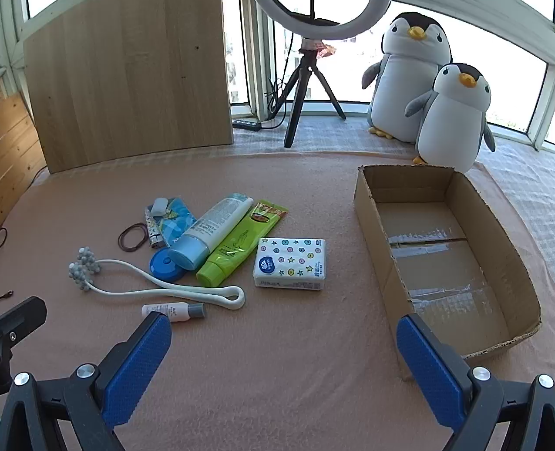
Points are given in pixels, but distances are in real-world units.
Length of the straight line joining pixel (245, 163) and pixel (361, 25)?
Roughly 12.3 in in a straight line.
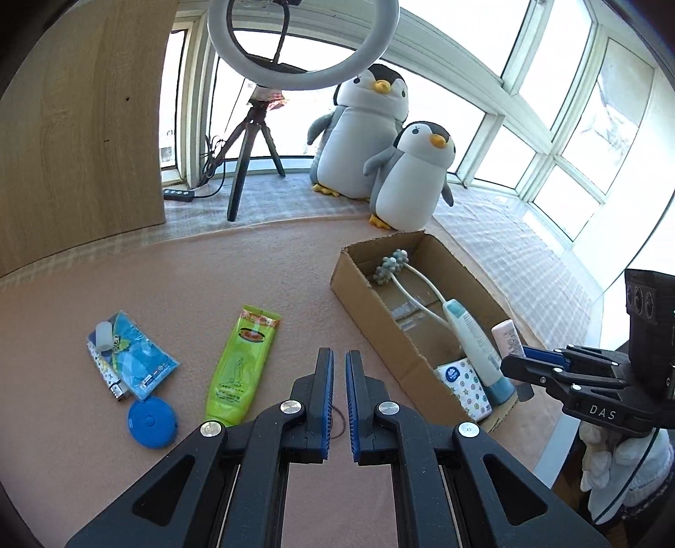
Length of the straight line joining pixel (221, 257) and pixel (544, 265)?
Roughly 35.4 in in a straight line.
